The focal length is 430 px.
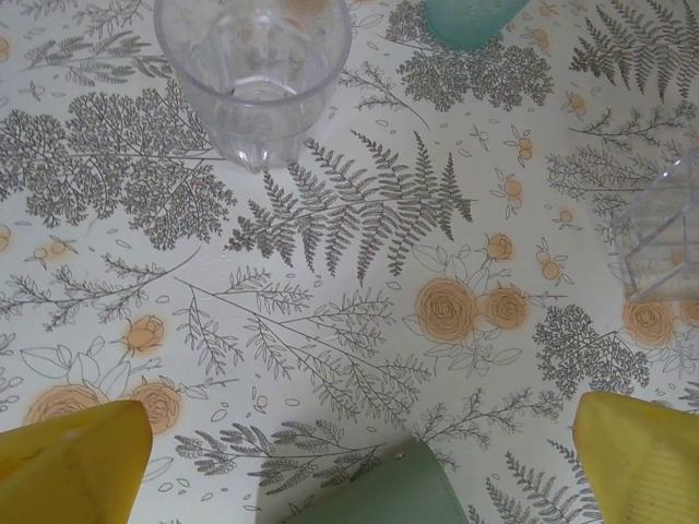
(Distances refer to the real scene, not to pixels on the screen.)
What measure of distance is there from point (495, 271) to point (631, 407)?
0.659 ft

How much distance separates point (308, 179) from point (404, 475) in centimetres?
17.8

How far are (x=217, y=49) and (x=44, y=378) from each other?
0.20 metres

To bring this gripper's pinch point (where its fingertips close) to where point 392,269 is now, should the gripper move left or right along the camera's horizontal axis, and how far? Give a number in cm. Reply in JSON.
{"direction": "right", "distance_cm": 2.3}

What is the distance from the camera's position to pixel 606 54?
0.33m

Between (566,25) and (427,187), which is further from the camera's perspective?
(566,25)

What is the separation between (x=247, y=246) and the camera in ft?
0.82

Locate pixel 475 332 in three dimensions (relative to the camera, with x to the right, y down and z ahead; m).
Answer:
(0.076, 0.043, 0.265)

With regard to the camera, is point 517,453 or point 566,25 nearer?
point 517,453

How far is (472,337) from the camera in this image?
26.4 centimetres

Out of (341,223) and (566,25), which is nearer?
(341,223)

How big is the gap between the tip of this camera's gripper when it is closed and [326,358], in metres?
0.15

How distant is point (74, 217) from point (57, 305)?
0.05 metres

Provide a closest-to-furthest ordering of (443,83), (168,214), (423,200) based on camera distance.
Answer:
(168,214)
(423,200)
(443,83)

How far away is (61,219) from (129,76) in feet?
0.32

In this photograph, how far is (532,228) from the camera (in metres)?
0.29

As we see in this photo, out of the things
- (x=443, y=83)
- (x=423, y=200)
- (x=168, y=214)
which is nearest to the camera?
(x=168, y=214)

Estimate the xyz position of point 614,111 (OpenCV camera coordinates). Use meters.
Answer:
(0.200, -0.116, 0.323)

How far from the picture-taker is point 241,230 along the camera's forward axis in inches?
9.93

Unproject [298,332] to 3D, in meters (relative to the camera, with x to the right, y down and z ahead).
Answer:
(-0.031, 0.040, 0.246)

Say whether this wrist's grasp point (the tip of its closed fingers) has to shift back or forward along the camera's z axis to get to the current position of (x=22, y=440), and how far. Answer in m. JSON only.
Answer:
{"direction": "back", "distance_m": 0.019}

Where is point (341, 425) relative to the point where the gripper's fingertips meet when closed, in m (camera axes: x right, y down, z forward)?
(-0.009, 0.057, 0.145)

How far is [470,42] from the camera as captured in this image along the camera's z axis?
0.30 metres

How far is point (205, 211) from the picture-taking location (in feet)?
0.82

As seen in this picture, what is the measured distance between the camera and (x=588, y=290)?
0.29 m

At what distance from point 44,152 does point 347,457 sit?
24.5cm

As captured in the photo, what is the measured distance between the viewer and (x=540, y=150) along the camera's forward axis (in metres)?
0.30
